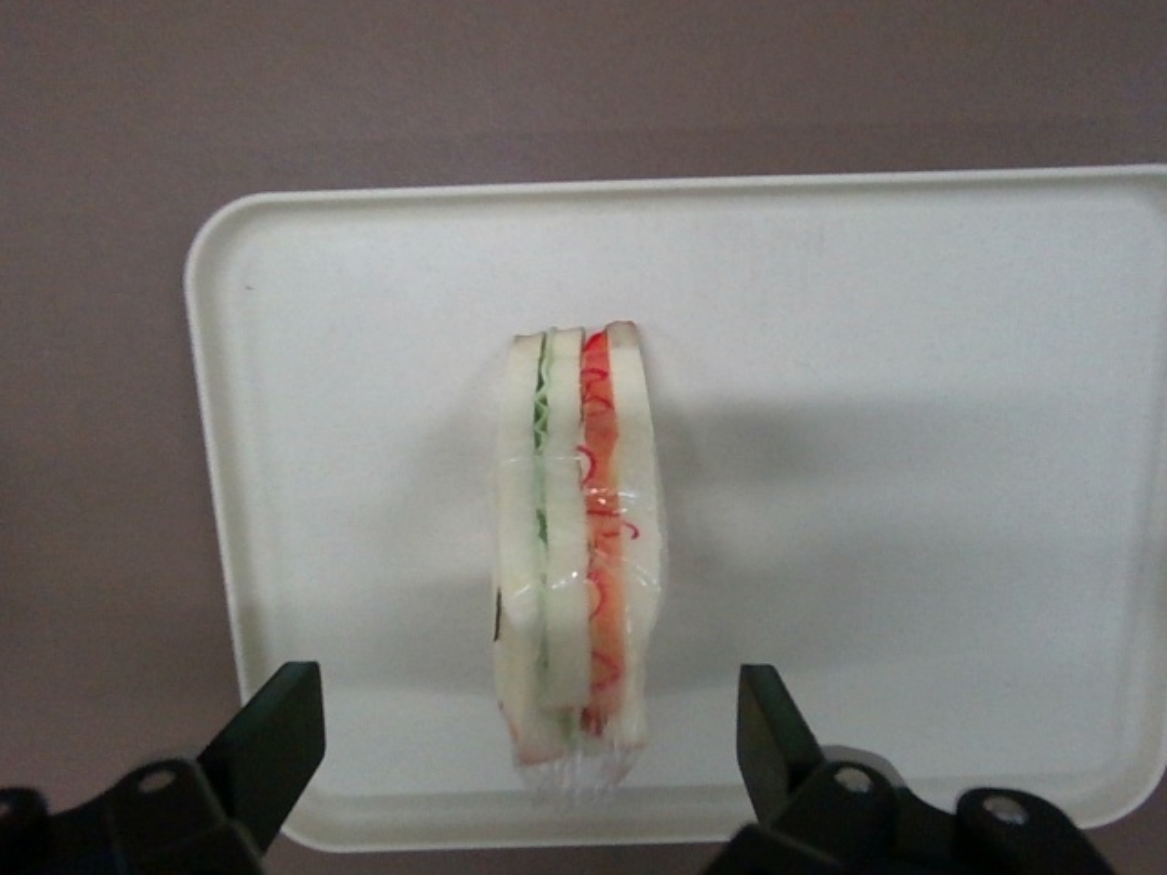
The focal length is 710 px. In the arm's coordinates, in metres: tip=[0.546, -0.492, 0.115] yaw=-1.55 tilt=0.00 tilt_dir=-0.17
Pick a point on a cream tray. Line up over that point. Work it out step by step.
Cream tray: at (912, 458)
Where the gripper would land: (541, 633)
Error right in the picture ≈ 0.140 m
Error up in the picture ≈ 0.027 m
Picture right, in the arm's axes = (cos(yaw), sin(yaw)) = (cos(-1.55), sin(-1.55)) = (0.021, -1.000)
Picture up, in the arm's axes = (-sin(yaw), cos(yaw)) = (1.000, 0.021)
Move = error right × picture right + error up × picture up = 0.140 × (0.021, -1.000) + 0.027 × (1.000, 0.021) = (0.030, -0.139) m
Target = tip + move = (0.546, -0.492) + (0.030, -0.139) = (0.576, -0.631) m
Length of the move = √(0.030² + (-0.139)²) = 0.142 m
Lined up to begin with (within 0.02 m)? 0.142 ≥ 0.02, so no
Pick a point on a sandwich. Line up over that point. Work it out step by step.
Sandwich: at (575, 556)
Where the gripper would land: (541, 633)
Error right in the picture ≈ 0.009 m
Error up in the picture ≈ 0.018 m
Picture right, in the arm's axes = (cos(yaw), sin(yaw)) = (cos(-1.55), sin(-1.55)) = (0.021, -1.000)
Picture up, in the arm's axes = (-sin(yaw), cos(yaw)) = (1.000, 0.021)
Move = error right × picture right + error up × picture up = 0.009 × (0.021, -1.000) + 0.018 × (1.000, 0.021) = (0.018, -0.009) m
Target = tip + move = (0.546, -0.492) + (0.018, -0.009) = (0.564, -0.501) m
Length of the move = √(0.018² + (-0.009)²) = 0.02012 m
Lined up to begin with (within 0.02 m)? 0.02012 ≥ 0.02, so no
